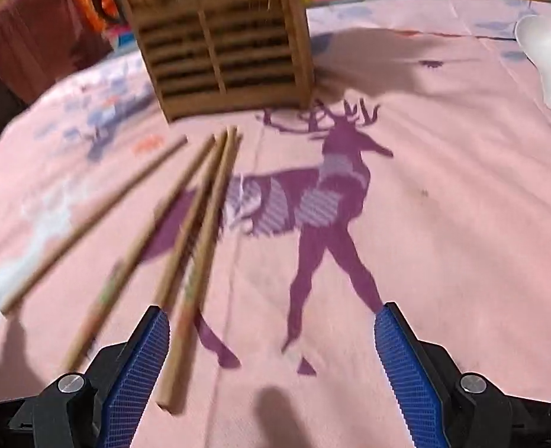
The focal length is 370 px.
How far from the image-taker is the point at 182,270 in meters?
0.195

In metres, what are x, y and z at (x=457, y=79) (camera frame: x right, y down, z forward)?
(0.167, -0.132, 0.285)

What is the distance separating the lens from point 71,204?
0.874 ft

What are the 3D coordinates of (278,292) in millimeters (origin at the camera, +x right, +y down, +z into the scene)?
(1, 33, 173)

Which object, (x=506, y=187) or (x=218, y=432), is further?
(x=506, y=187)

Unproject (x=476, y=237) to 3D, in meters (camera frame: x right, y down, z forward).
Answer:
(0.101, 0.007, 0.164)

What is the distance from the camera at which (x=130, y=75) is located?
49.3cm

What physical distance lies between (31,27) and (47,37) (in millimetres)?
128

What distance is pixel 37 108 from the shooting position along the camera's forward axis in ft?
1.742

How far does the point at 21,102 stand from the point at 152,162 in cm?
167.8

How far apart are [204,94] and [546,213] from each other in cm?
28.5

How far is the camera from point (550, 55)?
0.929ft

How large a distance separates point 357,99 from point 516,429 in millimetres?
266

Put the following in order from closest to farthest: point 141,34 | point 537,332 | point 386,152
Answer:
point 537,332
point 386,152
point 141,34

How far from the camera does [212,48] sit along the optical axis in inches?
10.93

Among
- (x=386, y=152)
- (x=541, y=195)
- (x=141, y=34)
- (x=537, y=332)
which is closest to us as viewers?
(x=537, y=332)

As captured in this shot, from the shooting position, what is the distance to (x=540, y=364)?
0.372ft

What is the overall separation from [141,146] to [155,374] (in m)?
0.256

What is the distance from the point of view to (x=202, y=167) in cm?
26.3

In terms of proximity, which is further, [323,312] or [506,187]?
[506,187]

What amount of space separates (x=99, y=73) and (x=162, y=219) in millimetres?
463

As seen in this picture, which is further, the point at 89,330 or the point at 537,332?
the point at 89,330

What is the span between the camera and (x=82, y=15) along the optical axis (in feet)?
5.389
